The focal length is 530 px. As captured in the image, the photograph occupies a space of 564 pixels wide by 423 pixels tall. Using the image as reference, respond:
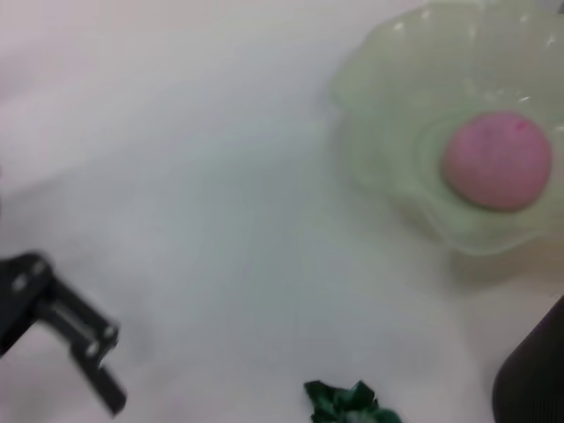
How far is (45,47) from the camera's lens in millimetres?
469

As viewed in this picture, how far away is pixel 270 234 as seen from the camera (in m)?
0.35

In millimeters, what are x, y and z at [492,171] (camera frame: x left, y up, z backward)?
(-124, 25, -328)

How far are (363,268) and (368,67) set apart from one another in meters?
0.14

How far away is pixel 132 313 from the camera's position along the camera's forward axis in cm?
32.0

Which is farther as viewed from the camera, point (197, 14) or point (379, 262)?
point (197, 14)

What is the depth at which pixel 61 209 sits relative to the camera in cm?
36.7

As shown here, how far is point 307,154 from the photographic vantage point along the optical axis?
0.39 m

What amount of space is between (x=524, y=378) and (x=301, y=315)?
122 mm

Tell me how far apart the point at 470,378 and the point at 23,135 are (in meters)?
0.35

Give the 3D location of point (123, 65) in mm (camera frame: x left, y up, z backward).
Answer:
(138, 123, -451)

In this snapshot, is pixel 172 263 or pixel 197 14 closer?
pixel 172 263

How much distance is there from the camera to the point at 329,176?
0.38m

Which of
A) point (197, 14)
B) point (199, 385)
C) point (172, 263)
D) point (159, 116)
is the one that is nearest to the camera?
point (199, 385)

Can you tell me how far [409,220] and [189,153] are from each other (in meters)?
0.17

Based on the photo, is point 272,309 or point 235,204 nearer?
point 272,309

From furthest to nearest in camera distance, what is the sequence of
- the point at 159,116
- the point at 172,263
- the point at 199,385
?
the point at 159,116
the point at 172,263
the point at 199,385

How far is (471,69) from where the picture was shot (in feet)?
1.32

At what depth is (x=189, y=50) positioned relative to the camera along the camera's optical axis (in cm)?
45.9

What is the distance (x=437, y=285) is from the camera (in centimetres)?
32.5

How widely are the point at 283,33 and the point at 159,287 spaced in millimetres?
258

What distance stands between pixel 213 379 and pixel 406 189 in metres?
0.18

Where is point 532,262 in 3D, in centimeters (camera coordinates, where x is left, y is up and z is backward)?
(-15.0, -3.0, -33.1)
